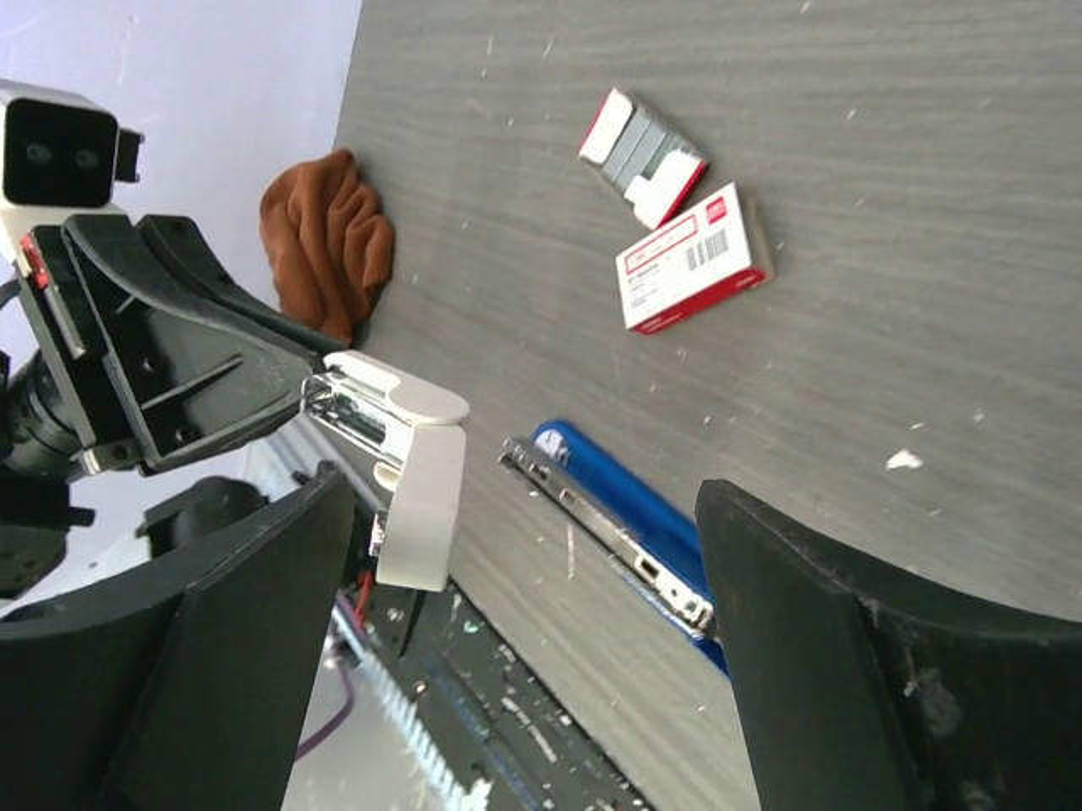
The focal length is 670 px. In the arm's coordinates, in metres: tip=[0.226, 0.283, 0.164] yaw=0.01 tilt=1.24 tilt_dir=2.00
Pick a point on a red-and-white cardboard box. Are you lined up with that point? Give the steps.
Red-and-white cardboard box: at (704, 257)
Going straight down, the gripper lands at: (839, 504)
Gap right in the image ≈ -0.038 m
Gap up in the image ≈ 0.102 m
Image right, in the arm's axes = (cos(yaw), sin(yaw)) = (cos(0.01), sin(0.01)) = (1.000, 0.010)
Image up, in the arm's axes = (-sin(yaw), cos(yaw)) = (-0.010, 1.000)
Move = gap right × image right + gap up × image up = -0.038 × (1.000, 0.010) + 0.102 × (-0.010, 1.000) = (-0.039, 0.102) m
Target = tip + move = (0.226, 0.283) + (-0.039, 0.102) = (0.187, 0.385) m
Length of the move = √((-0.039)² + 0.102²) = 0.109 m
Lined up (within 0.02 m)? 0.109 ≥ 0.02, so no
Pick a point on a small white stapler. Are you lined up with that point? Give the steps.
Small white stapler: at (399, 418)
Going straight down, the gripper lands at: (839, 504)
Gap right in the image ≈ -0.060 m
Gap up in the image ≈ 0.025 m
Image right, in the arm's axes = (cos(yaw), sin(yaw)) = (cos(0.01), sin(0.01)) = (1.000, 0.010)
Image up, in the arm's axes = (-sin(yaw), cos(yaw)) = (-0.010, 1.000)
Move = gap right × image right + gap up × image up = -0.060 × (1.000, 0.010) + 0.025 × (-0.010, 1.000) = (-0.060, 0.024) m
Target = tip + move = (0.226, 0.283) + (-0.060, 0.024) = (0.166, 0.307) m
Length of the move = √((-0.060)² + 0.024²) = 0.065 m
Lined up (within 0.02 m)? 0.065 ≥ 0.02, so no
